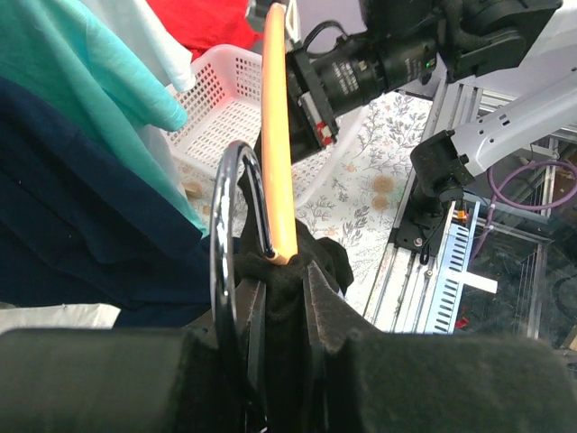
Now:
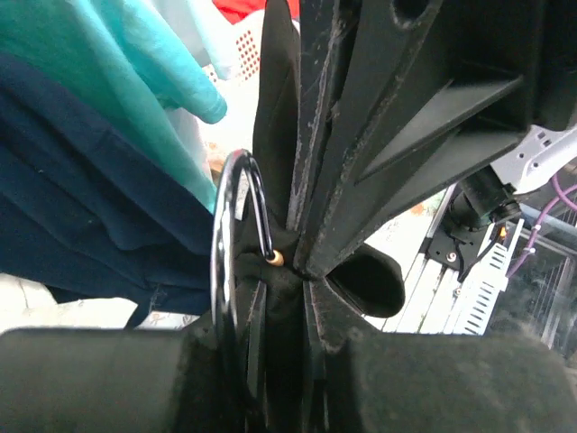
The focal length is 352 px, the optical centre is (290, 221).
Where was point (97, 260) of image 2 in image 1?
[80, 278]
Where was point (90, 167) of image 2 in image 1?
[65, 174]
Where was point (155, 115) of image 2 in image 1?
[123, 129]
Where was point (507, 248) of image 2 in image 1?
[468, 230]
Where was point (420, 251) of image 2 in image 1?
[389, 241]
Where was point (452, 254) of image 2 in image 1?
[418, 240]
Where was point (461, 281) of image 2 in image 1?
[431, 264]
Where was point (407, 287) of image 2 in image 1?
[382, 276]
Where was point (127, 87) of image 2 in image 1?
[95, 102]
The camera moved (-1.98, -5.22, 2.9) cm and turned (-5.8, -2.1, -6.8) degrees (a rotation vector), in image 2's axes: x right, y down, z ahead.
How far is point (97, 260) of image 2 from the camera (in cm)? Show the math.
Match in image 1: (80, 278)
Lens distortion: small
Corrected for the turn = (80, 278) rotated by (5.8, 2.1, 6.8) degrees = (96, 217)
Parallax in y = 217 - 260 = -43 px
Pixels from centre = 217 - 221 = -4 px
Depth = (focal length * move down - pixels from centre * move ahead) / parallax = (352 * (-5.22) - (-4) * 2.9) / (-43) = (-1837.44 - (-11.6)) / (-43) = -1825.84 / (-43) = 42.5 cm
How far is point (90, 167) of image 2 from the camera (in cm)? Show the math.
Match in image 1: (65, 174)
Lens distortion: small
Corrected for the turn = (65, 174) rotated by (5.8, 2.1, 6.8) degrees = (87, 113)
Parallax in y = 113 - 167 = -54 px
Pixels from centre = 113 - 221 = -108 px
Depth = (focal length * move down - pixels from centre * move ahead) / parallax = (352 * (-5.22) - (-108) * 2.9) / (-54) = (-1837.44 - (-313.2)) / (-54) = -1524.24 / (-54) = 28.2 cm
